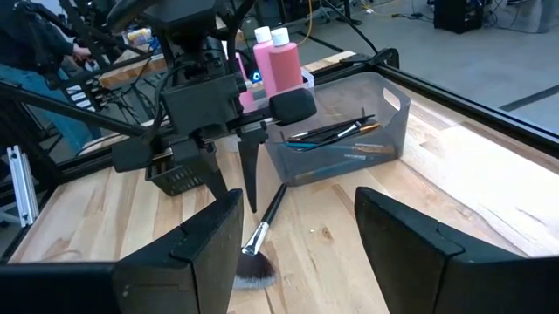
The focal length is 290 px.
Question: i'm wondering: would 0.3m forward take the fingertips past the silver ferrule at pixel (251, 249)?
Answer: Yes

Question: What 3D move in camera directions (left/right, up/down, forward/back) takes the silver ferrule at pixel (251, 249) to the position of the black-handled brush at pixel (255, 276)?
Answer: 0.007m to the right; 0.021m down; 0.024m back

